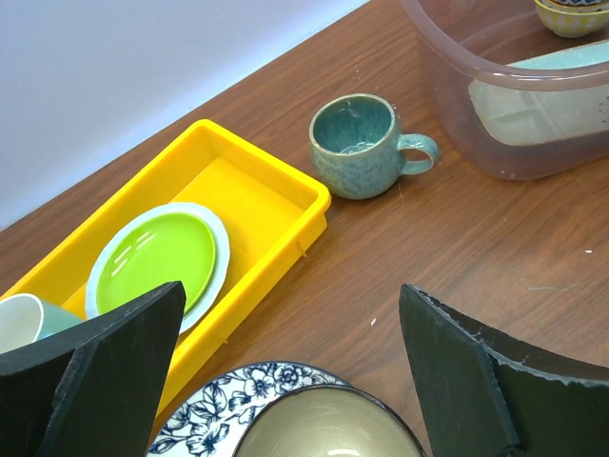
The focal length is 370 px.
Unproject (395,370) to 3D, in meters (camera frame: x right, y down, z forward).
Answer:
(0.078, 0.128, 0.339)

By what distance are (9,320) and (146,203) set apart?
198mm

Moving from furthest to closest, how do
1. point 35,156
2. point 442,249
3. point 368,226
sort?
point 35,156
point 368,226
point 442,249

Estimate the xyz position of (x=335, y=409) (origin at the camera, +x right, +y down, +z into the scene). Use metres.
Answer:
(0.017, 0.121, 0.250)

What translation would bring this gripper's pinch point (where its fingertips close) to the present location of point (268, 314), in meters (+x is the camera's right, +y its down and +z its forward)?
(-0.037, 0.065, 0.250)

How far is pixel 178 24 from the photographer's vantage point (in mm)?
555

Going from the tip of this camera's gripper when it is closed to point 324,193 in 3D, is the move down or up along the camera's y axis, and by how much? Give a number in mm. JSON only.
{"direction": "up", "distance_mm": 63}

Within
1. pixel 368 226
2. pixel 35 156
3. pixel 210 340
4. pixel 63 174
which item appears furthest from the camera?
pixel 63 174

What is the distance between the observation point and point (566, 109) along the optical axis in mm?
296

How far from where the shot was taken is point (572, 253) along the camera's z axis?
0.35 m

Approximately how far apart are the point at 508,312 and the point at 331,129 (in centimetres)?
26.8

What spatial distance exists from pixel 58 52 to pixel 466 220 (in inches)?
22.57

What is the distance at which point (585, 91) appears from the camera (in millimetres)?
275

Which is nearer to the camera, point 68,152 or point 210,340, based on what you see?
point 210,340

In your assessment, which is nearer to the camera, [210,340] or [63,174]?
[210,340]

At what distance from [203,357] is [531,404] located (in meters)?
0.35

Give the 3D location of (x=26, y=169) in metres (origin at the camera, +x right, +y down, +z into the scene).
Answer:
(-0.450, -0.097, 0.580)

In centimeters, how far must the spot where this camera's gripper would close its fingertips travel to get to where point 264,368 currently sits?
19.0

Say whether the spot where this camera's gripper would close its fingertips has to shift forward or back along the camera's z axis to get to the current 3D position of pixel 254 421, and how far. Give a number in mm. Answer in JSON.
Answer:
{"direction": "forward", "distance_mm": 94}

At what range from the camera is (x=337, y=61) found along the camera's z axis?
0.59 metres

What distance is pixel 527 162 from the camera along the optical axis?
37.5 cm

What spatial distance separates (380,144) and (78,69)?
457 millimetres

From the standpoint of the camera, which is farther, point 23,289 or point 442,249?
point 23,289

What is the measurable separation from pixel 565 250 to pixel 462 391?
338mm

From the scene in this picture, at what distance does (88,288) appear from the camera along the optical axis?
425mm

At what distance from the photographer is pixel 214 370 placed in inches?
14.97

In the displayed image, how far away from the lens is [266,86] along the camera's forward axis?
606mm
